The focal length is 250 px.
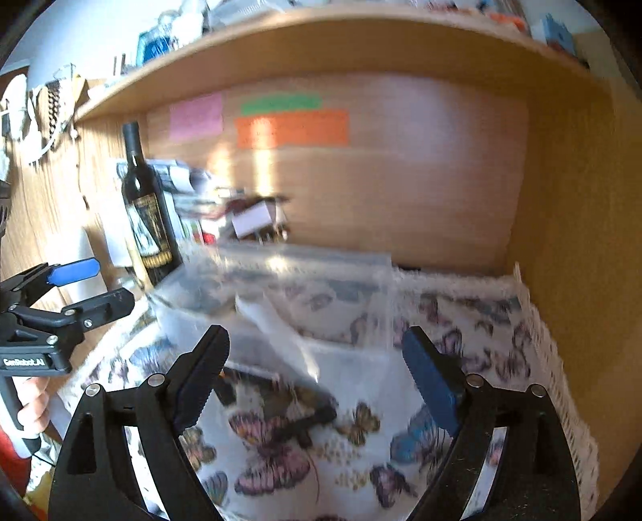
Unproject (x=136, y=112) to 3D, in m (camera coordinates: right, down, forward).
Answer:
(-0.400, -0.343, 0.364)

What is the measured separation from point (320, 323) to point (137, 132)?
0.399 metres

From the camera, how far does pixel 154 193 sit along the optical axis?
31.6 centimetres

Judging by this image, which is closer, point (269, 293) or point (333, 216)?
point (269, 293)

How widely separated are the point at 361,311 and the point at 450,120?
0.327 metres

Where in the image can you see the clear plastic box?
(280,296)

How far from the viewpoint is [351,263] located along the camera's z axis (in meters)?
0.316

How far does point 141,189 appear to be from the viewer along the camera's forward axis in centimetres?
29.6

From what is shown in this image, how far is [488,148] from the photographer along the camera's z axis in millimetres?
295

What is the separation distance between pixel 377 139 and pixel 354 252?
0.684 ft

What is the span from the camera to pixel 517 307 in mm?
283

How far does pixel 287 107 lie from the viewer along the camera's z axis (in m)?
0.354

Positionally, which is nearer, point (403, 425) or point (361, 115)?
point (403, 425)

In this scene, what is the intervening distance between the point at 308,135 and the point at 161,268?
33.2 centimetres

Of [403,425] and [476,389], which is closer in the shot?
[476,389]

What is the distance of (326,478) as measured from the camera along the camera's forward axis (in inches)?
5.67

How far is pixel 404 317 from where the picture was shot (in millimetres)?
311

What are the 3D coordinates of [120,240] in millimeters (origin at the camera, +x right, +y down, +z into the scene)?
(-392, -52, 386)
